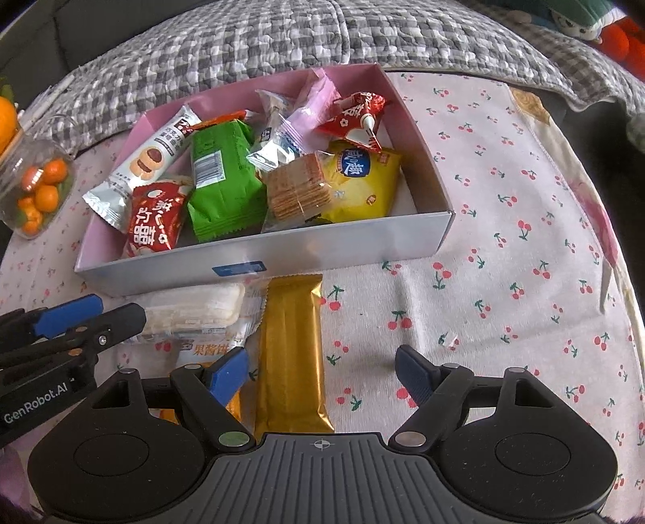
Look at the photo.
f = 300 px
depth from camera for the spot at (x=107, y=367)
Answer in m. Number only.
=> 0.177
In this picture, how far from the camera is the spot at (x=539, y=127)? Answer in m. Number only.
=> 0.239
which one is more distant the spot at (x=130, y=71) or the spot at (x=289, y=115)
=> spot at (x=130, y=71)
